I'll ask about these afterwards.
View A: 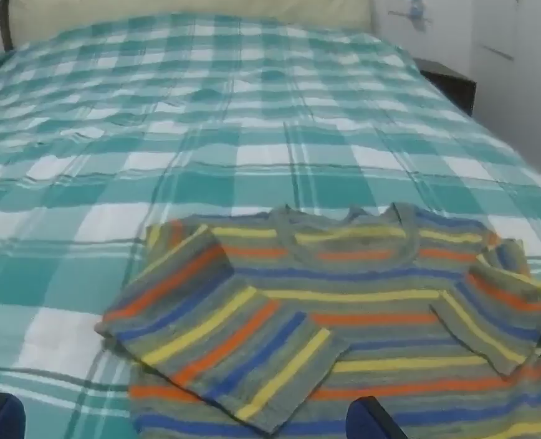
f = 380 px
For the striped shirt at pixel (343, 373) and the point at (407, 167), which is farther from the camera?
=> the point at (407, 167)
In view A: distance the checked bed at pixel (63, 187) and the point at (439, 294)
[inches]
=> about 18.7 in
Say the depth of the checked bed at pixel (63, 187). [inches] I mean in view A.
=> about 18.5 in
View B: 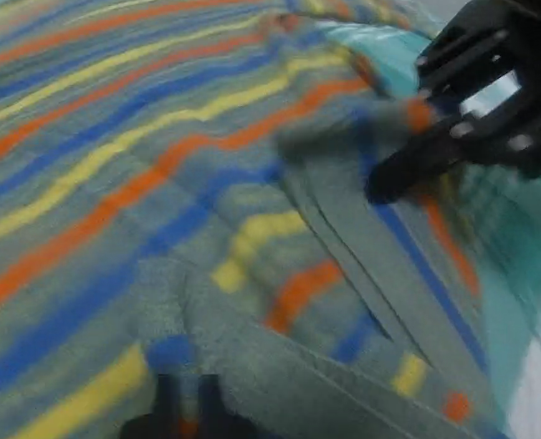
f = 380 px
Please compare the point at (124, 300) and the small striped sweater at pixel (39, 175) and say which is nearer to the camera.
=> the point at (124, 300)
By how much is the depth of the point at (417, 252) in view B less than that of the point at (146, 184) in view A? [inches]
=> 11.9 in
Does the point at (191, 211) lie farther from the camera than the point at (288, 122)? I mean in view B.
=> nope
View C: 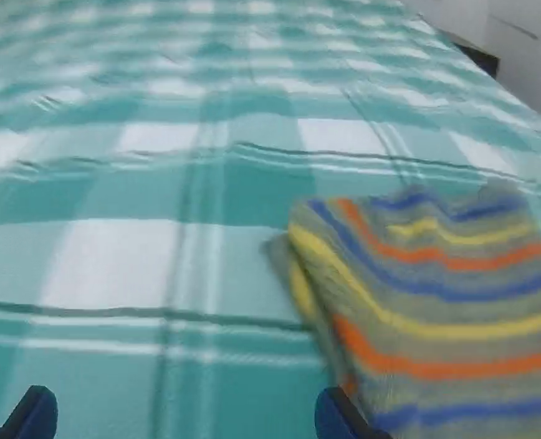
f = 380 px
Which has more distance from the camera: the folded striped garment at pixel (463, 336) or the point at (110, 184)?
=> the point at (110, 184)
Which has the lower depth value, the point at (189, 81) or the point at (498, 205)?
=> the point at (498, 205)
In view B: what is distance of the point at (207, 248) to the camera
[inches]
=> about 5.4 in
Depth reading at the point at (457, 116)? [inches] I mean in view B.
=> about 5.8 in
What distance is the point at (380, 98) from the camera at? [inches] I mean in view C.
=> about 18.1 in
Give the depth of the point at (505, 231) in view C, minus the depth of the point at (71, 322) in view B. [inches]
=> 4.9 in
